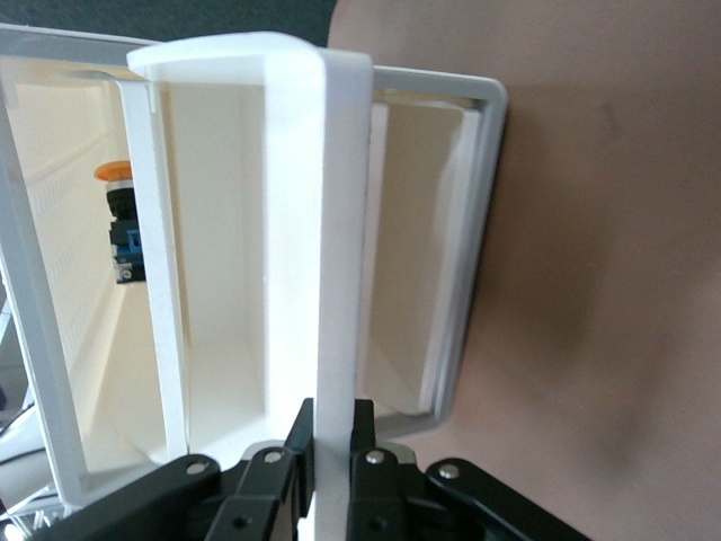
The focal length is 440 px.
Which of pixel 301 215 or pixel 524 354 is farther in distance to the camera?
pixel 524 354

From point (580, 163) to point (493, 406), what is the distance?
0.177 metres

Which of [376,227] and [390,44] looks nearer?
[376,227]

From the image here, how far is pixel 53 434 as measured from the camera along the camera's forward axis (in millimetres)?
266

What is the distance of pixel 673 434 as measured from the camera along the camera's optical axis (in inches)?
7.76

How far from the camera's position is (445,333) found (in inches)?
13.75

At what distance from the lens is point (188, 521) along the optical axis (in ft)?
0.344

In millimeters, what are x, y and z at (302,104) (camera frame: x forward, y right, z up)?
(155, -22, 61)

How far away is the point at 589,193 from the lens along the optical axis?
0.768 feet

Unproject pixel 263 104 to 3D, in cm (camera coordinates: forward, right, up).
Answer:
(23.5, -5.4, 9.2)

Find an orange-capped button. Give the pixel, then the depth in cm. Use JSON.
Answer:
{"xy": [116, 214], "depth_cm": 26.4}

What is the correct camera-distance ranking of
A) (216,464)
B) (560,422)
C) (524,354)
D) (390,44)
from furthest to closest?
(390,44)
(524,354)
(560,422)
(216,464)

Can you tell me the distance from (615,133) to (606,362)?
118mm

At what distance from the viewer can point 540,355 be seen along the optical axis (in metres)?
0.273

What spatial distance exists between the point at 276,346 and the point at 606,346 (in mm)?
178

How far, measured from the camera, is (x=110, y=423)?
1.099ft

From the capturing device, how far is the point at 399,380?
0.414 metres

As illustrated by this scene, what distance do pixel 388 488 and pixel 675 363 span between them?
0.537ft
